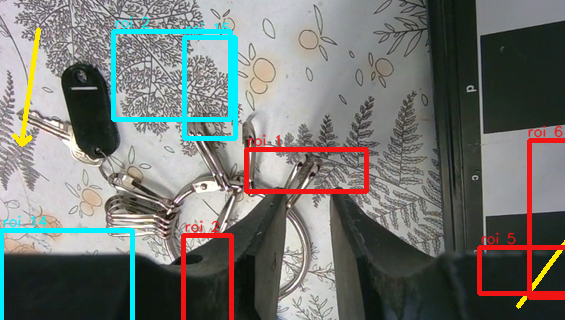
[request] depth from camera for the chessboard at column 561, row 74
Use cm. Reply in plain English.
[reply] Somewhere near 10.9 cm.
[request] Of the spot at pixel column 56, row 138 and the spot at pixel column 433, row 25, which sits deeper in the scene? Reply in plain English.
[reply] The spot at pixel column 56, row 138 is the farther one.
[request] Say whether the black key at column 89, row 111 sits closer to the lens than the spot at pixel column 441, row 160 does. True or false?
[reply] false
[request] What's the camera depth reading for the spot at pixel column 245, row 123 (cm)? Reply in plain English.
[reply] Roughly 16.8 cm from the viewpoint.
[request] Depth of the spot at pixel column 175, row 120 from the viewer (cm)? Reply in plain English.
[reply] 17.8 cm.
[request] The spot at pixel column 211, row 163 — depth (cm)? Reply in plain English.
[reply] That's 17.8 cm.
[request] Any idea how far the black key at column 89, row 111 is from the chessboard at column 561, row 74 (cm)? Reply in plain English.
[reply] About 20.6 cm.
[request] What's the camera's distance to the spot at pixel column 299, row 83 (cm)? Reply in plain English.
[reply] 15.5 cm or so.
